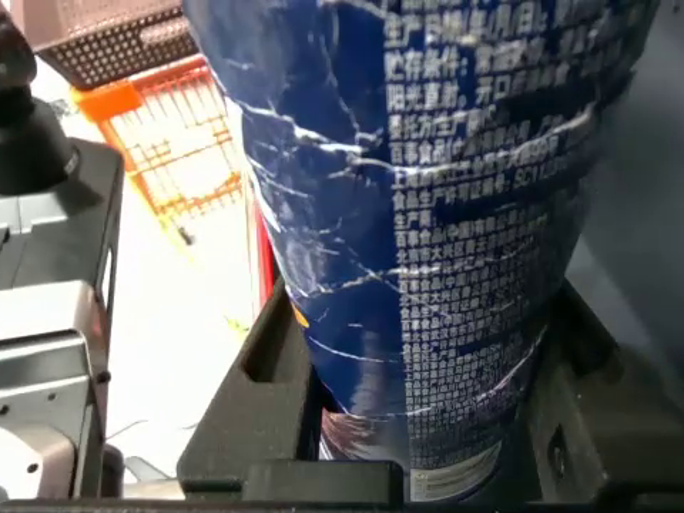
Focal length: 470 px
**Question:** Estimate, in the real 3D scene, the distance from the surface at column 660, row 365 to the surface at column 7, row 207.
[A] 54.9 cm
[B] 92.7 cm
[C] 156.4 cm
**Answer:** [A]

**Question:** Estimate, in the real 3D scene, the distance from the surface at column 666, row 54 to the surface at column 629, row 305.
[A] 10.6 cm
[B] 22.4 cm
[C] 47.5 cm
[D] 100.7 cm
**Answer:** [B]

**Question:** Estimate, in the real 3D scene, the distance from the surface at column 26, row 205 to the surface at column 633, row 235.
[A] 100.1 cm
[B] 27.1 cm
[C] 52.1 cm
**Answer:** [C]

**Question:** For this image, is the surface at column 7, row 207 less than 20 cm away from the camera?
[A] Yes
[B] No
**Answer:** [B]

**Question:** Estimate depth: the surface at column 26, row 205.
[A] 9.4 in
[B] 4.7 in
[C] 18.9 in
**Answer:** [C]

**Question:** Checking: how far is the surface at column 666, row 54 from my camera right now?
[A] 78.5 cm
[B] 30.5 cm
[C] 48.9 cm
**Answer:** [B]

